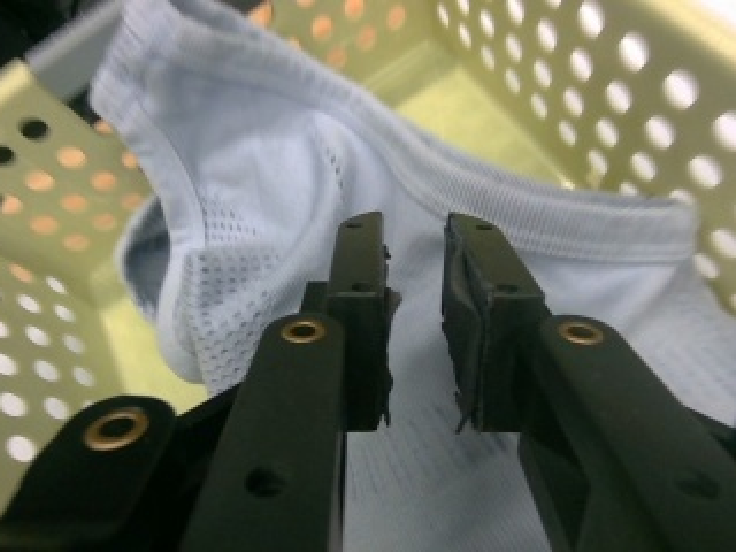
1. How much farther off is the spot at (x=307, y=74) than the spot at (x=599, y=258), in inches? Leave out the unit.
0.9
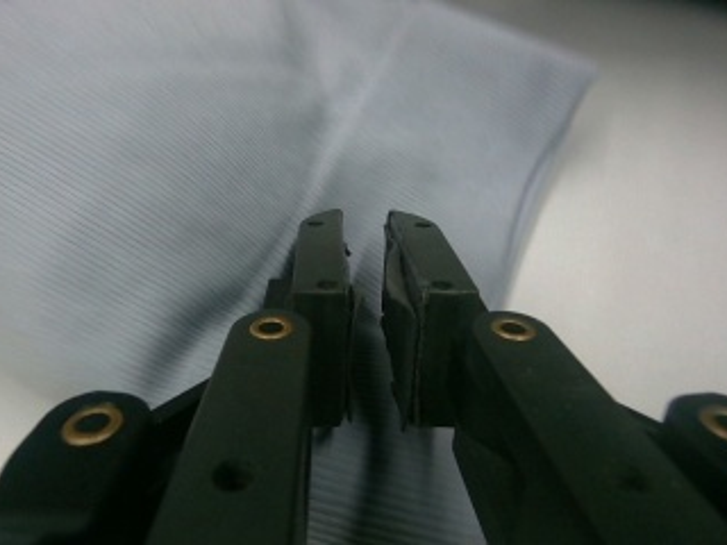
2. How much farther off is the spot at (x=712, y=112) than the spot at (x=126, y=148), in inches? Leave out the unit.
2.5
